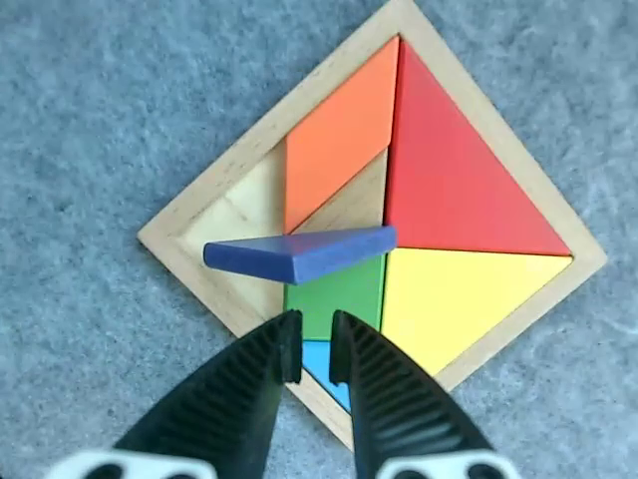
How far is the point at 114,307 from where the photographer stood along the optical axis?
0.164 meters

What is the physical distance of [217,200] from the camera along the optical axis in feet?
0.513

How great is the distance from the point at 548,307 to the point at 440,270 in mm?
44

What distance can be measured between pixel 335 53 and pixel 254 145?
39 millimetres

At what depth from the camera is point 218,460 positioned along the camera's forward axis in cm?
7.7

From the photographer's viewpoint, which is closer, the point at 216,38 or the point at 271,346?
the point at 271,346

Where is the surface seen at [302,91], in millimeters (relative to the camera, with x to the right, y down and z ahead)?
(-9, -48, 147)

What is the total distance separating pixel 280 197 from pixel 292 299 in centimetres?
3.6

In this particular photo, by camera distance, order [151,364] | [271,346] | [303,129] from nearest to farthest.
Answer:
[271,346], [303,129], [151,364]

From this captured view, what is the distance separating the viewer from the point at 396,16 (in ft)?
0.475

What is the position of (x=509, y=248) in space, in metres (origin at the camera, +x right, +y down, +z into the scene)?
(0.064, 0.003, 0.160)

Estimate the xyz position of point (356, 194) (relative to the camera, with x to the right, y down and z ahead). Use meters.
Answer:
(0.009, -0.015, 0.152)

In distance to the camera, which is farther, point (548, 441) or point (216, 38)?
point (548, 441)

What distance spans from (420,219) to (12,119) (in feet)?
0.464

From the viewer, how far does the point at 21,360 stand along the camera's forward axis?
0.541ft

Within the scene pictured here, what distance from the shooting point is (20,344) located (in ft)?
0.538

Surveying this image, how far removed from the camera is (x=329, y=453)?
0.180 metres

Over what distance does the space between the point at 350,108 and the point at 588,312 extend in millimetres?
120

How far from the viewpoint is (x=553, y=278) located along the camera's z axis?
163 millimetres

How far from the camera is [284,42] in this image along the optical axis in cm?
15.1

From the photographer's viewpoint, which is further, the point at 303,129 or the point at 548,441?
the point at 548,441

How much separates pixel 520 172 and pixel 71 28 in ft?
0.517

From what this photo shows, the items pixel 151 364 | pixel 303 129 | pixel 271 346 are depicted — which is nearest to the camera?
pixel 271 346
